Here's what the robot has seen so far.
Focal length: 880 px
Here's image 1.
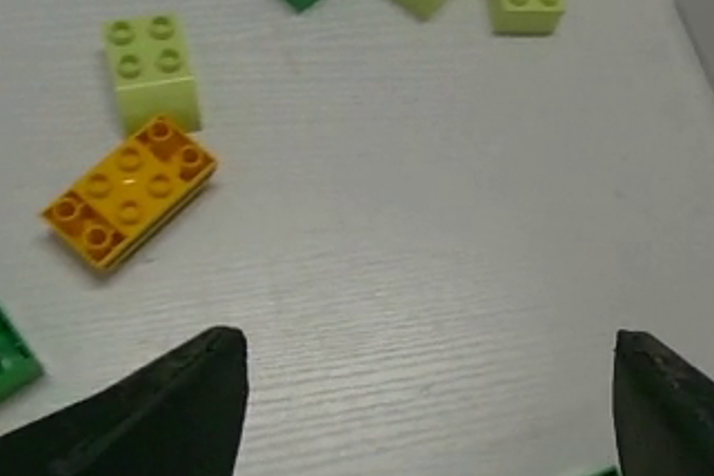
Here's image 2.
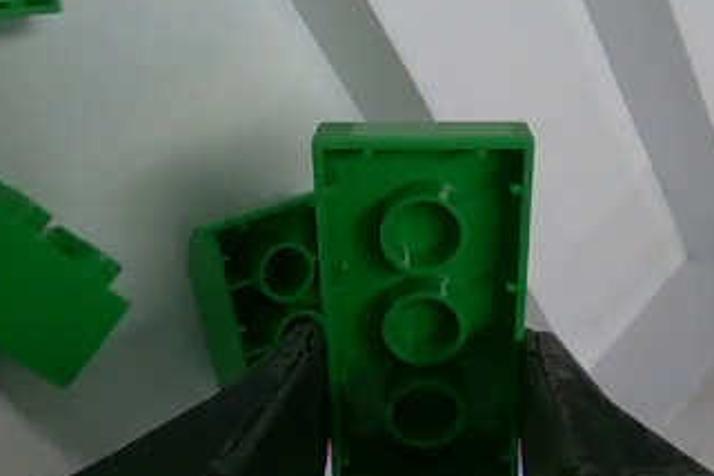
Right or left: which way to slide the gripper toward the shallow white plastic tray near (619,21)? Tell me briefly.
Right, as far as I can tell.
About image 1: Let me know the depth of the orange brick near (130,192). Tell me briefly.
The orange brick near (130,192) sits about 13.4in away.
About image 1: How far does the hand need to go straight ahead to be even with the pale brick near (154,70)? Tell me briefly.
Estimated 8.0in.
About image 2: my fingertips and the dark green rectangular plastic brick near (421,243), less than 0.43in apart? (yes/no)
no
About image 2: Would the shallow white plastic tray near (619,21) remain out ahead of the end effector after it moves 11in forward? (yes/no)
no
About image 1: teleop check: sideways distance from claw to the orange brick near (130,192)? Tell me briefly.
Something like 4.9in to the left.
